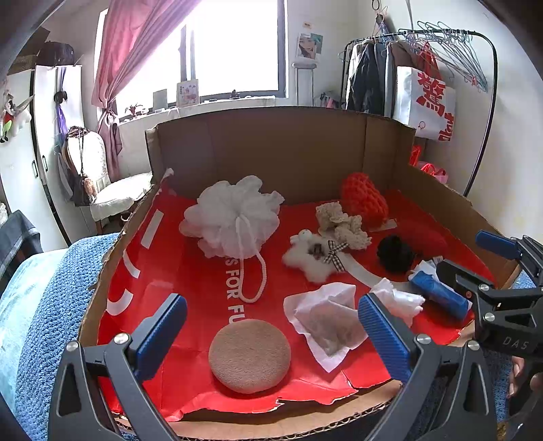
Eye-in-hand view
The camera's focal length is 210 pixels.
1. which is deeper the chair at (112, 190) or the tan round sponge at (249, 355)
the chair
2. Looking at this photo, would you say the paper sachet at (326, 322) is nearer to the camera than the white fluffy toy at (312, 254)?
yes
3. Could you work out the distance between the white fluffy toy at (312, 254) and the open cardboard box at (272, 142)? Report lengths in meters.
0.147 m
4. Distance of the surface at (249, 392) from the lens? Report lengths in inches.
3.8 in
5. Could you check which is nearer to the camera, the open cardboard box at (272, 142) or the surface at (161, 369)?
the surface at (161, 369)
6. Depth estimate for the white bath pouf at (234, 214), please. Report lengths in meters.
0.185 m
